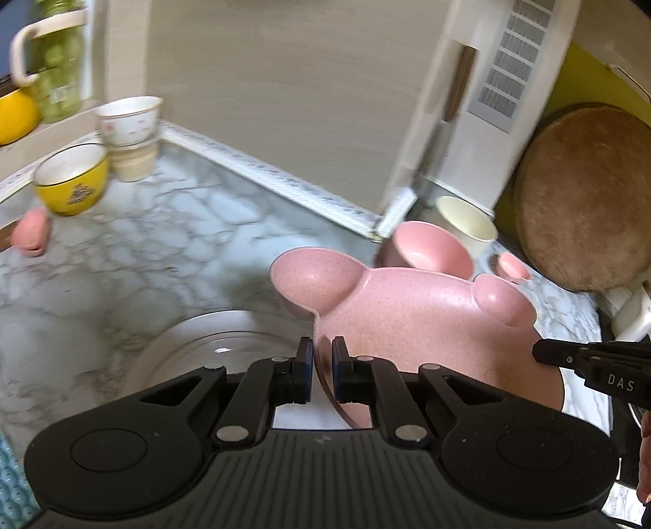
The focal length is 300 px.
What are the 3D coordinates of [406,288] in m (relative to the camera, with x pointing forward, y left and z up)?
(0.221, -0.063, -0.014)

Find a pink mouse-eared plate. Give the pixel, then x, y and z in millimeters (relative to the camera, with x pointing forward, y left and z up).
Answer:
(415,318), at (215, -69, -35)

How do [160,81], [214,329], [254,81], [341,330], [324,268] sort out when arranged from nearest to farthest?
[341,330], [324,268], [214,329], [254,81], [160,81]

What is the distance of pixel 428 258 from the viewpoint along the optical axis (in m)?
0.416

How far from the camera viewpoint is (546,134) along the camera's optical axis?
34.2cm

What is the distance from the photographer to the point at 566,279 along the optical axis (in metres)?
0.467

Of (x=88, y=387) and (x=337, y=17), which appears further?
(x=337, y=17)

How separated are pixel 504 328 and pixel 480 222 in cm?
31.1

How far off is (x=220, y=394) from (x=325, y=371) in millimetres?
80

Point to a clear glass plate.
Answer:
[212,350]

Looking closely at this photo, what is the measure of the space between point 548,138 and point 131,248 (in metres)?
0.619

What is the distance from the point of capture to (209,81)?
0.347m

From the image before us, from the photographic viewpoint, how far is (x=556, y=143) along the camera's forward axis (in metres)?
0.340

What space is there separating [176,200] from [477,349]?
1.390 ft

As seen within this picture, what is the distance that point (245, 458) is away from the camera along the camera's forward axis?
51 mm

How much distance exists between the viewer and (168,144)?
1.434 ft

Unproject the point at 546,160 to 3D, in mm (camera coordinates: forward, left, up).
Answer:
(366, -359, 177)

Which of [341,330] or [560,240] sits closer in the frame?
[341,330]

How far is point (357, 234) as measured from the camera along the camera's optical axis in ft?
1.166
